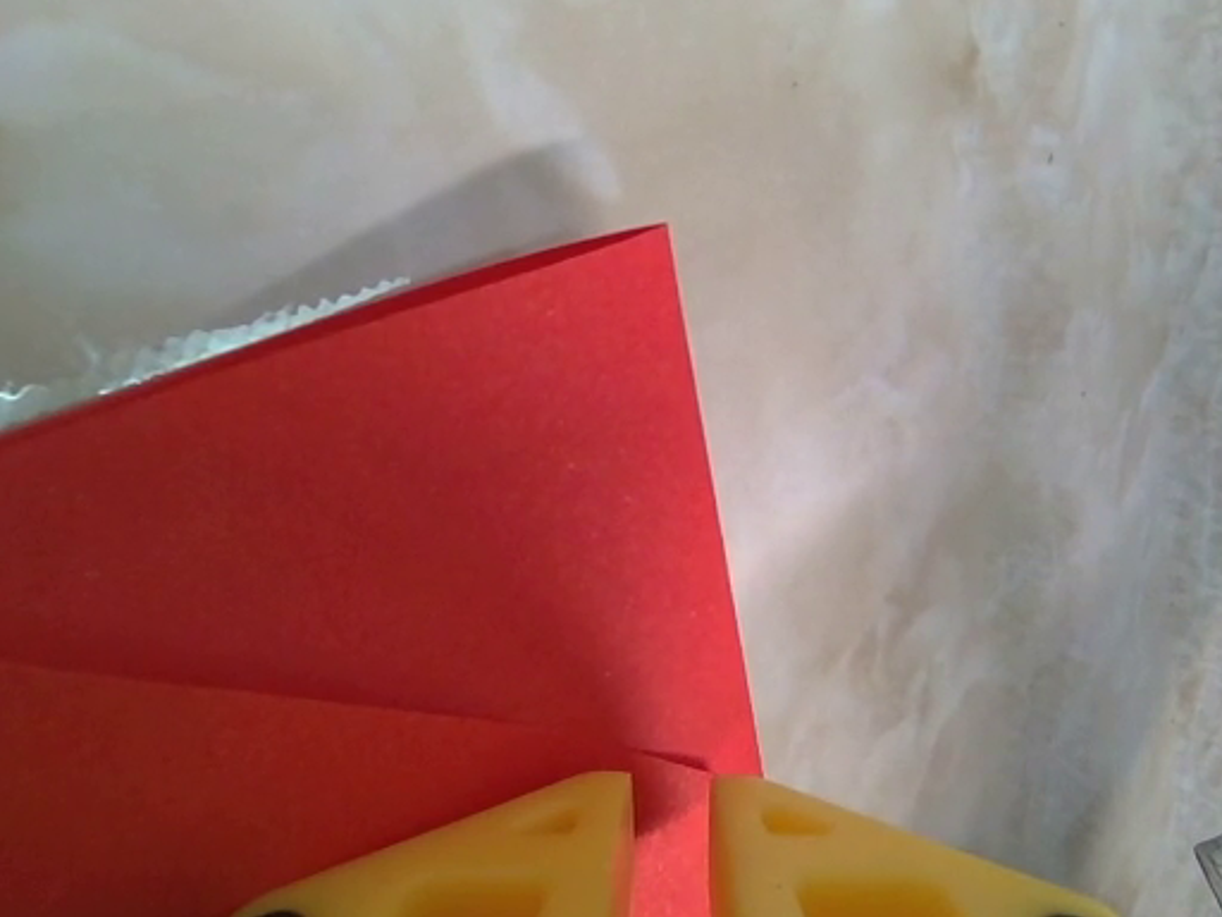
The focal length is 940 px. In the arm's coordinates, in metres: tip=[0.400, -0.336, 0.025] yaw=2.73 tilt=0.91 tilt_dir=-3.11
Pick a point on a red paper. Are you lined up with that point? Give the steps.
Red paper: pixel (430, 502)
Spot straight below the gripper: (625, 800)
Error right in the picture ≈ -0.022 m
Error up in the picture ≈ 0.034 m
Picture right, in the arm's axes = (cos(yaw), sin(yaw)) = (cos(2.73), sin(2.73)) = (-0.916, 0.400)
Picture up, in the arm's axes = (-sin(yaw), cos(yaw)) = (-0.400, -0.916)
Move = error right × picture right + error up × picture up = -0.022 × (-0.916, 0.400) + 0.034 × (-0.400, -0.916) = (0.007, -0.040) m
New position = tip + move = (0.400, -0.336) + (0.007, -0.040) = (0.407, -0.376) m
Length of the move = √(0.007² + (-0.040)²) = 0.041 m
Lined up (within 0.02 m)? 0.041 ≥ 0.02, so no
